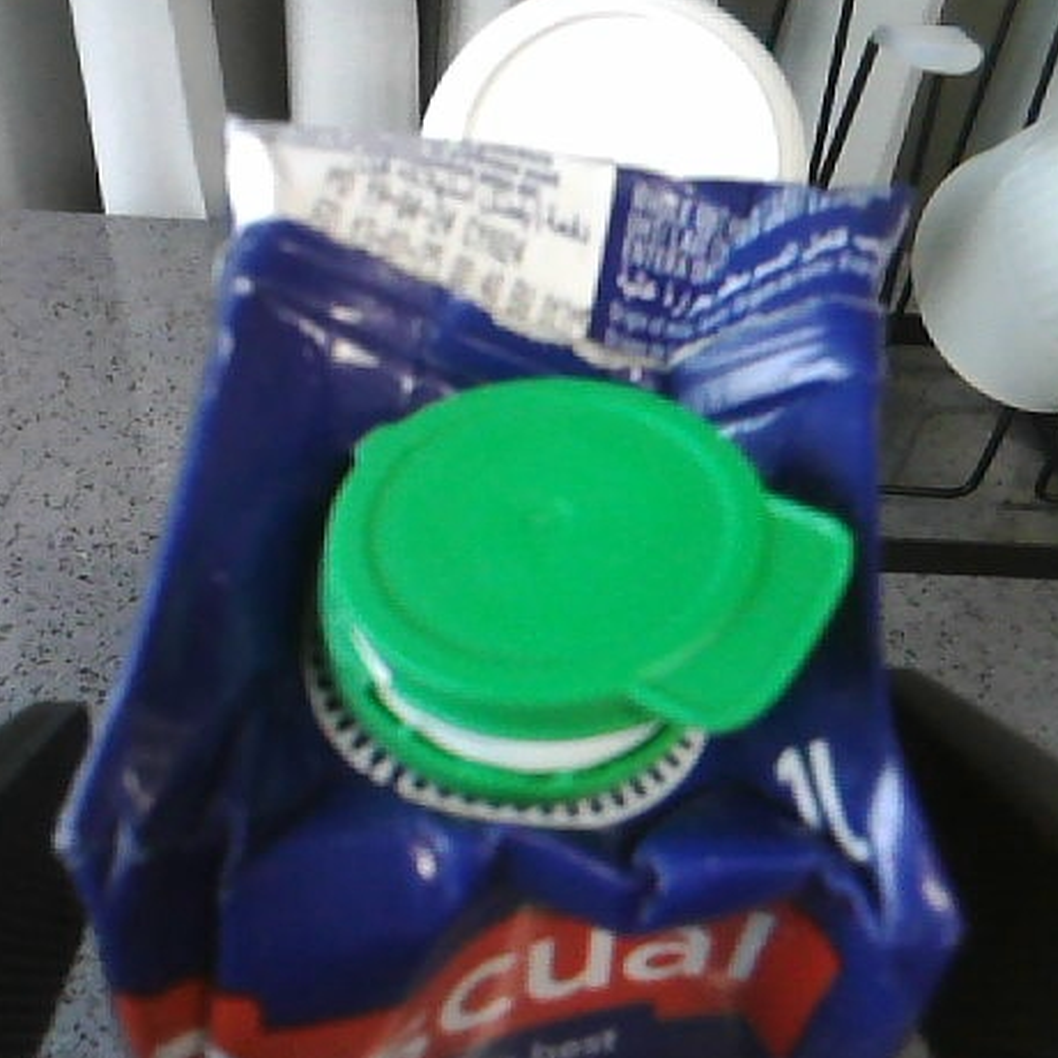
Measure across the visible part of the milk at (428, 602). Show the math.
True span ≈ 5.0 cm
Edges: (143, 602), (872, 602)
Apparent span = 872 - 143 = 729 px
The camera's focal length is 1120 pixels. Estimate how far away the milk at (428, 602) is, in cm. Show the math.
Depth = focal length × true span / apparent span = 1120 × 5.0 / 729 = 7.7 cm
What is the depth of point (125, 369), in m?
0.40
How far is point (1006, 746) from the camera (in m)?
0.09
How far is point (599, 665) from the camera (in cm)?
6.9
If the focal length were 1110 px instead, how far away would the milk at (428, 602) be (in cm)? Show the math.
Depth = focal length × true span / apparent span = 1110 × 5.0 / 729 = 7.6 cm
